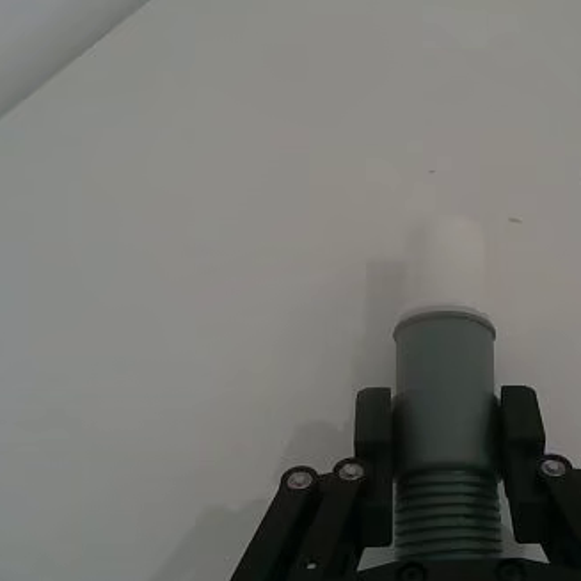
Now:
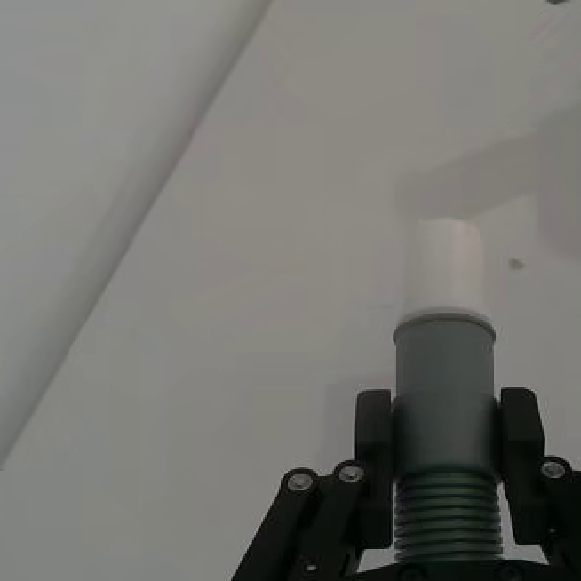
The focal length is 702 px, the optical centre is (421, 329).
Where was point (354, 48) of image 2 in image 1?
out of view
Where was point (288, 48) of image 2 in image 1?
out of view
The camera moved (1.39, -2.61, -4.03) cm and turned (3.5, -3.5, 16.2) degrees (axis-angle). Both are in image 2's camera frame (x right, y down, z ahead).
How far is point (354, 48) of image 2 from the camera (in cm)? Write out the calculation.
In image 1: out of view, so can't triangulate
Depth ≈ 27.9 cm
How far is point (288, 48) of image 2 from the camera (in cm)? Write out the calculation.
In image 1: out of view, so can't triangulate
Depth ≈ 28.1 cm
